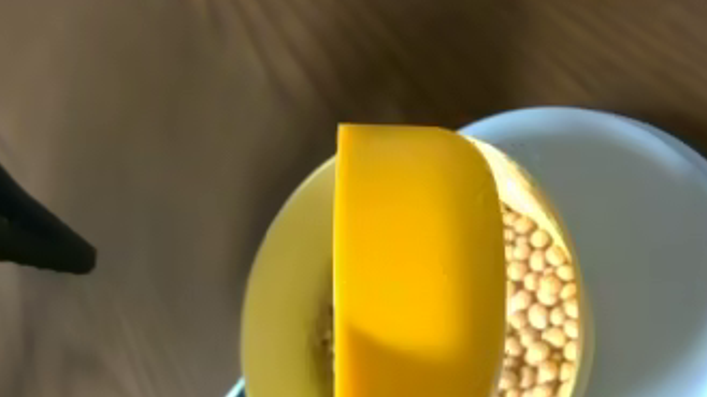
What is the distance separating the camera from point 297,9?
1.274ft

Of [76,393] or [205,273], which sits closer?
[205,273]

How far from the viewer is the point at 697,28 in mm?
264

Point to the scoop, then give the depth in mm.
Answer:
(413, 277), 121 mm

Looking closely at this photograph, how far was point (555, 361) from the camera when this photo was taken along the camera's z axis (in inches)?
7.90

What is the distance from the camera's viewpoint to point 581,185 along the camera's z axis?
0.744ft

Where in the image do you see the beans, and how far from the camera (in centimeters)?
(521, 363), 20.7 centimeters

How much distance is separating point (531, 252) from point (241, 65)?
24.2 cm

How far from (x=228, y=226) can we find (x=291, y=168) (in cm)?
4.9

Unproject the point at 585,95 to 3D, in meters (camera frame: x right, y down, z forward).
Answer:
(0.090, -0.040, 0.279)

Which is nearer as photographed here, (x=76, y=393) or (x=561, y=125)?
(x=561, y=125)

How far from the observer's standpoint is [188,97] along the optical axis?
42.3 centimetres

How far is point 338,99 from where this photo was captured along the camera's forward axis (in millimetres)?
353

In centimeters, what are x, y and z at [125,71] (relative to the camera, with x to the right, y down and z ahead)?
(-15.3, -8.4, 46.9)

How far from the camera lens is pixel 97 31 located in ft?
1.646

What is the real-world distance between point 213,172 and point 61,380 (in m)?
0.170

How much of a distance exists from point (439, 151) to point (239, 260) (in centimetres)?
24.4

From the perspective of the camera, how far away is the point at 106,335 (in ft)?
1.346

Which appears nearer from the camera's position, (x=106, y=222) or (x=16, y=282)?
(x=106, y=222)
